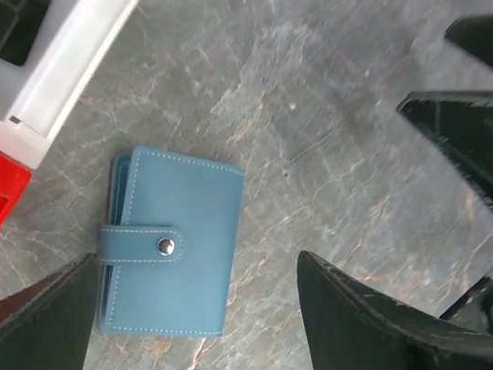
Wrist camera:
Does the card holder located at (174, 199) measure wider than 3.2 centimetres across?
Yep.

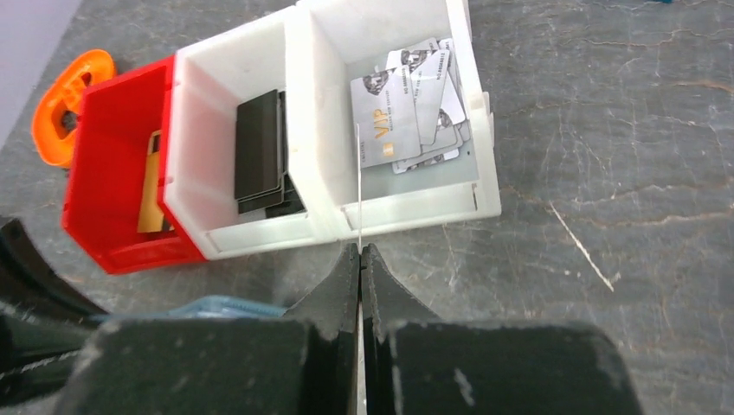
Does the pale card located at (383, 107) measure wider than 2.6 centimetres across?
Yep.

